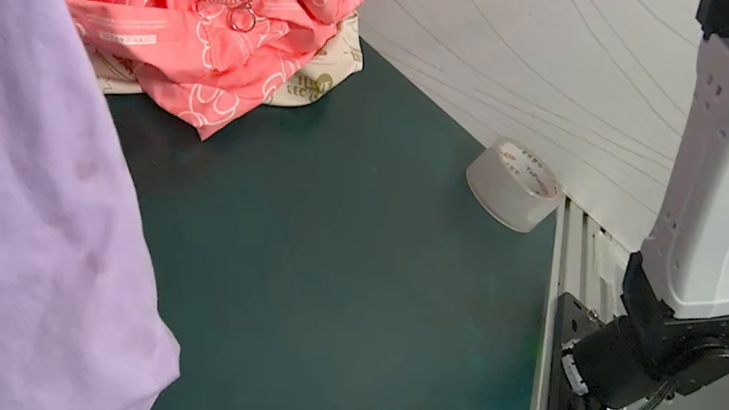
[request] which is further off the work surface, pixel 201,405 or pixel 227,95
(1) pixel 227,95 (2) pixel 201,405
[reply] (1)
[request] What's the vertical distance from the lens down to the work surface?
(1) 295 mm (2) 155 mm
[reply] (1)
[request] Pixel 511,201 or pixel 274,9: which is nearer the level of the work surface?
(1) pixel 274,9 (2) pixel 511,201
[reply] (2)
